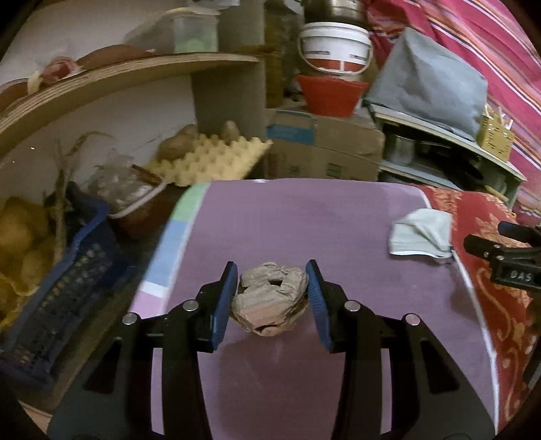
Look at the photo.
| the spot at pixel (252, 55) depth from viewpoint | 17 in |
| the spot at pixel (300, 385) or the spot at pixel (244, 224) farther away | the spot at pixel (244, 224) |
| est. distance the spot at pixel (300, 385) to the spot at pixel (330, 216) | 7 in |
| nearer of the spot at pixel (434, 203) and the spot at pixel (271, 308) | the spot at pixel (271, 308) |
| the spot at pixel (330, 216) depth from viewpoint | 10 in |
| the spot at pixel (408, 240) camera distance | 8 in |
| the spot at pixel (271, 308) / the spot at pixel (408, 240) distance | 7 in |
